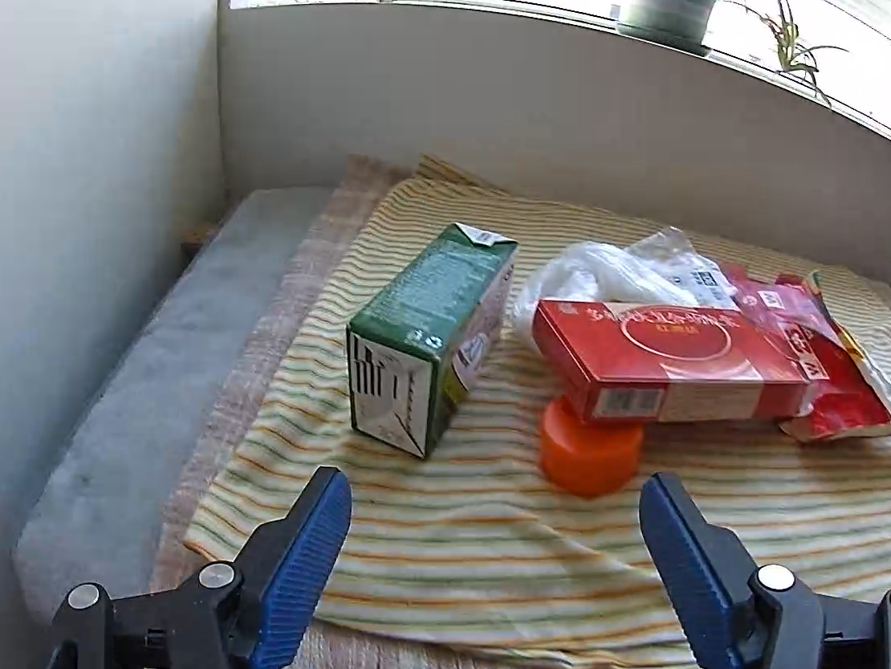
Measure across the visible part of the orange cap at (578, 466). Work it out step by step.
Actual span ≈ 3.3 cm
Edge pixels: (567, 493), (597, 423)
Apparent span = sqrt((597 - 567)^2 + (493 - 423)^2) = 76 px
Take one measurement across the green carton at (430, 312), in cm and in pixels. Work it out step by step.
Actual span ≈ 11.8 cm
Edge pixels: (368, 436), (474, 227)
Apparent span = sqrt((474 - 368)^2 + (436 - 227)^2) = 234 px
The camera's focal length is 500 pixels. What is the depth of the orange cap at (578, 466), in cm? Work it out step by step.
Depth = focal length * actual span / apparent span = 500 * 3.3 / 76 = 21.7 cm
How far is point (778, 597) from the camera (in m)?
0.063
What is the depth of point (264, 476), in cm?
20.0
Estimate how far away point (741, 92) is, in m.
0.404
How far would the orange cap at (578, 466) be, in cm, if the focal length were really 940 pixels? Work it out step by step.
Depth = focal length * actual span / apparent span = 940 * 3.3 / 76 = 40.8 cm
